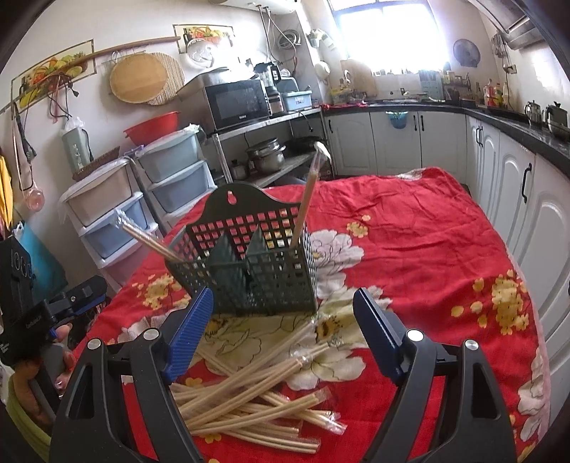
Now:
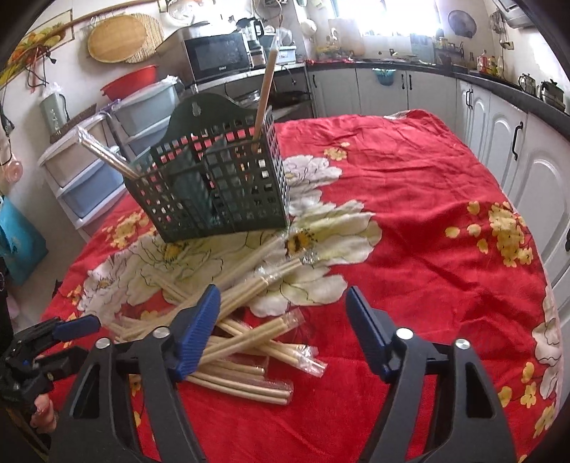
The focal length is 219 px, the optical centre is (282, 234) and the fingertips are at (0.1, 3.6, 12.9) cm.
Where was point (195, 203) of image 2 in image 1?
[234, 290]
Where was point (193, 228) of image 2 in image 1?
[231, 306]
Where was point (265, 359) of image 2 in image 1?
[299, 422]
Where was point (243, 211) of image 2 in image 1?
[278, 298]
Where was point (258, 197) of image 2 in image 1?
[292, 287]
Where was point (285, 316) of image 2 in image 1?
[317, 392]
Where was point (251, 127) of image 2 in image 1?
[284, 220]
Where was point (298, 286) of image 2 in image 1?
[325, 366]
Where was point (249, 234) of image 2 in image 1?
[284, 318]
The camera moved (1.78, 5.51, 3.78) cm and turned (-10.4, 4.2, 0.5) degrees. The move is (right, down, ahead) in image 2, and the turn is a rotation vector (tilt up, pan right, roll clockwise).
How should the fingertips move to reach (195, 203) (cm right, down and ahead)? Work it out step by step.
Match in image 1: (234, 290)
Lens distortion: too large to triangulate
Estimated depth ≈ 22.7 cm
Right of the camera ≈ -9.7 cm
Down from the camera ≈ -3.4 cm
Offset = (right, down, depth) − fingertips = (-9.7, -3.4, 22.7) − (0.1, 3.6, 12.9) = (-9.8, -7.0, 9.8) cm
Is that point where the fingertips would close? no
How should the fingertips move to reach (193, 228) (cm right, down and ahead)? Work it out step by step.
Match in image 1: (231, 306)
Lens distortion: too large to triangulate
Estimated depth ≈ 24.8 cm
Right of the camera ≈ -10.7 cm
Down from the camera ≈ -0.8 cm
Offset = (right, down, depth) − fingertips = (-10.7, -0.8, 24.8) − (0.1, 3.6, 12.9) = (-10.8, -4.4, 11.9) cm
Is that point where the fingertips would close? no
